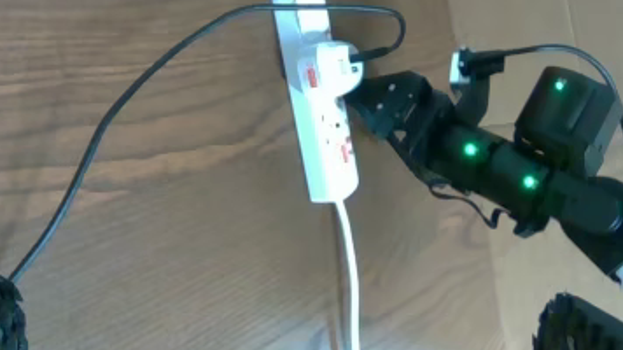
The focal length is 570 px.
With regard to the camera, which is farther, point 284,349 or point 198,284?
point 284,349

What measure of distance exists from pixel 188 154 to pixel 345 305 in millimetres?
255

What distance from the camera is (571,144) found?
45.9cm

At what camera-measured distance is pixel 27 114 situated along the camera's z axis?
1.095 feet

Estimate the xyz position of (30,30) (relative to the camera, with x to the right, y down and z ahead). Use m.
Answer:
(-0.174, -0.089, 0.337)

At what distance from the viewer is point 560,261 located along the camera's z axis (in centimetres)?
88.0

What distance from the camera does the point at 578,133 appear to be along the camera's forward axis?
458 millimetres

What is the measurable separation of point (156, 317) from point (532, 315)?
0.699m

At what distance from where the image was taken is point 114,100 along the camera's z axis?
384 millimetres

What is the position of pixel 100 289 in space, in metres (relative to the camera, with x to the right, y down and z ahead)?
(-0.138, 0.074, 0.371)

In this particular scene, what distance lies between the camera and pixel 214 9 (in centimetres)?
46.5

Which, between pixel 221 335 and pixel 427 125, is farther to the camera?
pixel 427 125

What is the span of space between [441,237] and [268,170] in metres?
0.366

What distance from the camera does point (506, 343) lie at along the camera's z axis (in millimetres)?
961

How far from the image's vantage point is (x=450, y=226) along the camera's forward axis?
81.9cm

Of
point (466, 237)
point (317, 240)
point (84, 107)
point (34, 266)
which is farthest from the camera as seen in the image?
point (466, 237)

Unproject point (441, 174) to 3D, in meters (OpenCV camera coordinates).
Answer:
(0.119, -0.002, 0.531)

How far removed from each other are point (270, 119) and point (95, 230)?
201 millimetres

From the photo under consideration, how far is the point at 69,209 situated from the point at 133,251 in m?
0.057

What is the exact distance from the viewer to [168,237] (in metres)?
0.418

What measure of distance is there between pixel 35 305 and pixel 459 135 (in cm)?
36.2

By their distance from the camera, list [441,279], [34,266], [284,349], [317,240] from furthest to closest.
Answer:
[441,279]
[317,240]
[284,349]
[34,266]

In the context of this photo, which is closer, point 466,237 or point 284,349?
point 284,349
